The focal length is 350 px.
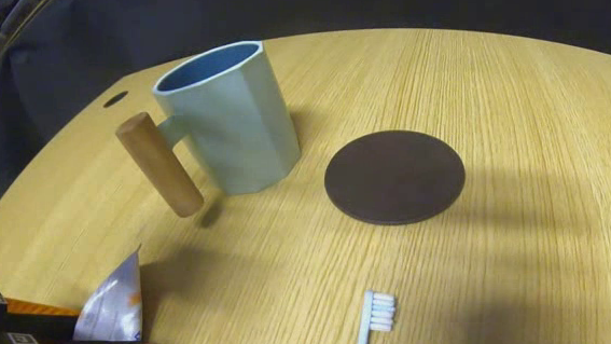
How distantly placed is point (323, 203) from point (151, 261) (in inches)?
5.29

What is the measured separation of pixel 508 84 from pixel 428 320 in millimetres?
275

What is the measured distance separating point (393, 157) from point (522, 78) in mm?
201

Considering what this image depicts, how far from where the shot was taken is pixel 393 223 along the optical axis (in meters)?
0.195

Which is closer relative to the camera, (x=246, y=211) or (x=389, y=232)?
(x=389, y=232)

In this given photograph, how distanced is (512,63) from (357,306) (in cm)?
34.9

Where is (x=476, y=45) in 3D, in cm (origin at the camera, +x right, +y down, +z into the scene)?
(20.2, -19.6, 37.7)

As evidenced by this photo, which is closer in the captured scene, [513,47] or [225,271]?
[225,271]

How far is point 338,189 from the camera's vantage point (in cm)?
22.6

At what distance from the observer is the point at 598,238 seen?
15.0cm

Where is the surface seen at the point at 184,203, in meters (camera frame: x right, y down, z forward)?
(-0.076, 0.019, 0.208)

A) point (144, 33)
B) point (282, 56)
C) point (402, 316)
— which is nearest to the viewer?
point (402, 316)

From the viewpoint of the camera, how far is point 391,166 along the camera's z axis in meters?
0.231

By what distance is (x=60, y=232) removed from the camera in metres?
0.310

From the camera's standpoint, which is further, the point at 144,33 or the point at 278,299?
the point at 144,33

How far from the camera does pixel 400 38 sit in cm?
43.0

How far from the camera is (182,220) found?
0.255m

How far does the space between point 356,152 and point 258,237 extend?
0.098m

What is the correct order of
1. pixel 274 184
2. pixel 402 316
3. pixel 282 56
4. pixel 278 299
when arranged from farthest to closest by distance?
pixel 282 56 > pixel 274 184 > pixel 278 299 > pixel 402 316

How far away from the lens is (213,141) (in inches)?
8.66

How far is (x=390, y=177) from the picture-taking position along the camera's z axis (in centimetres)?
22.3

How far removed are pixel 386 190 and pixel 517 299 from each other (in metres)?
0.109

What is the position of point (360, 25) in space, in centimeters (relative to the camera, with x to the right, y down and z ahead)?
(7.3, -26.3, 48.9)
